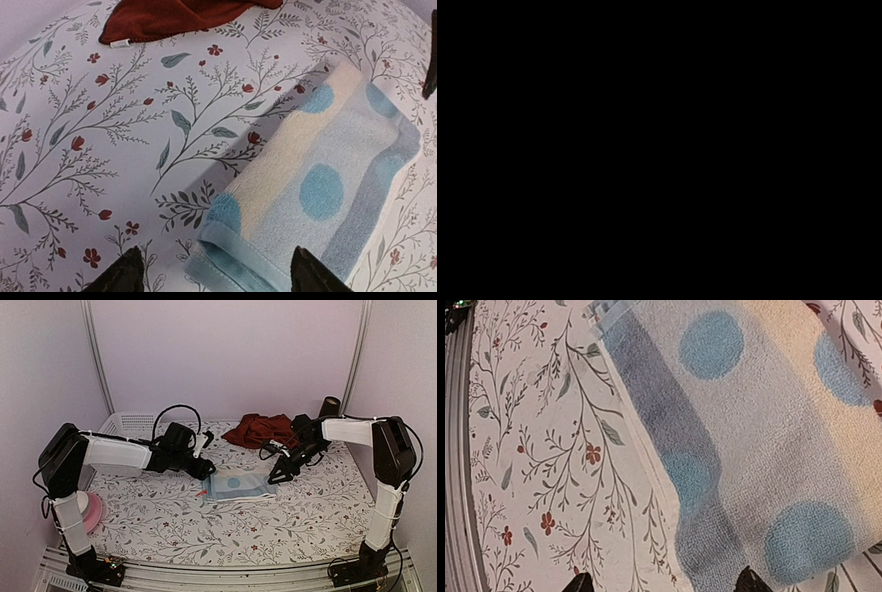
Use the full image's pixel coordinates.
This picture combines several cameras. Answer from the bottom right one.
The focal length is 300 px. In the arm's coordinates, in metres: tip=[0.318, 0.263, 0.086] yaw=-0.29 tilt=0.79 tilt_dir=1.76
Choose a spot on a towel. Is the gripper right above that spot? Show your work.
Towel: at (764, 428)
Where the gripper would land: (707, 560)
Error right in the image: about 0.032 m
Error up in the image: about 0.063 m
Image right, in the arm's axes = (cos(yaw), sin(yaw)) = (cos(-0.29), sin(-0.29)) = (0.958, -0.286)
Image up, in the arm's axes = (-sin(yaw), cos(yaw)) = (0.286, 0.958)
Move = error right * image right + error up * image up = 0.032 * (0.958, -0.286) + 0.063 * (0.286, 0.958) = (0.049, 0.051) m
Goal = tip + move = (0.318, 0.263) + (0.049, 0.051) = (0.367, 0.314) m
Length of the move = sqrt(0.049^2 + 0.051^2) = 0.071 m
Lined up (within 0.02 m)? 0.071 >= 0.02, so no
